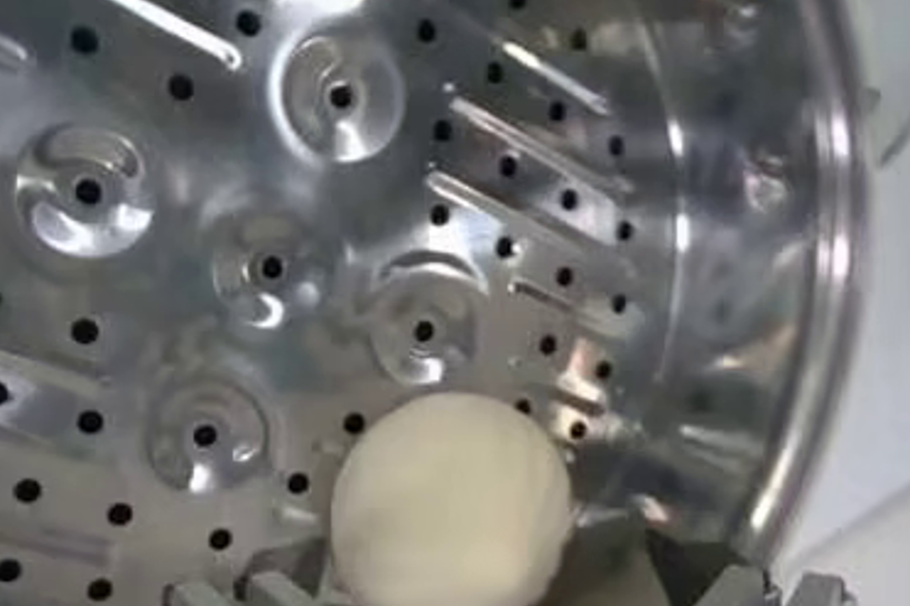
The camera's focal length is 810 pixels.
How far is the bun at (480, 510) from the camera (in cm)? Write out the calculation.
Actual span ≈ 7.5 cm
Edges: (332, 510), (572, 510)
Span in pixels = 572 - 332 = 240 px
Distance from the camera = focal length × actual span / span in pixels = 810 × 7.5 / 240 = 25.3 cm
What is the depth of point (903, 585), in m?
0.519
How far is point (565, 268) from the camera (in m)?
0.266
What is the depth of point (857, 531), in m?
0.565
